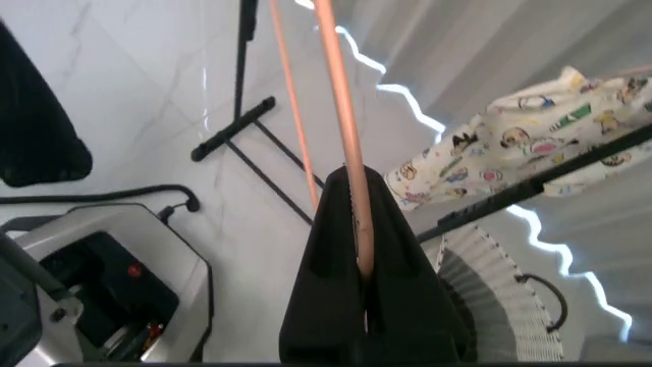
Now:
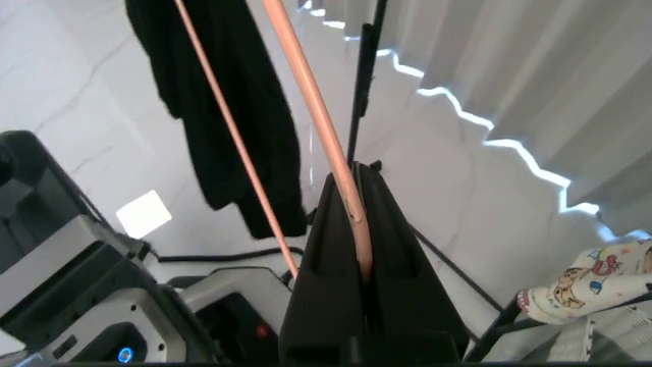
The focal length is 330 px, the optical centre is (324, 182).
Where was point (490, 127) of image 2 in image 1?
[383, 72]
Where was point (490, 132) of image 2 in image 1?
[382, 76]
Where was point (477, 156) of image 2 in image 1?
[369, 98]
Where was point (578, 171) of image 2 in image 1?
[451, 118]
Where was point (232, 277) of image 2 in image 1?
[95, 216]
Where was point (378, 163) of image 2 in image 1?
[271, 99]
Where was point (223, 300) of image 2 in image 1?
[84, 240]
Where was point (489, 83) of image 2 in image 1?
[384, 25]
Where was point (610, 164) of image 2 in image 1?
[475, 112]
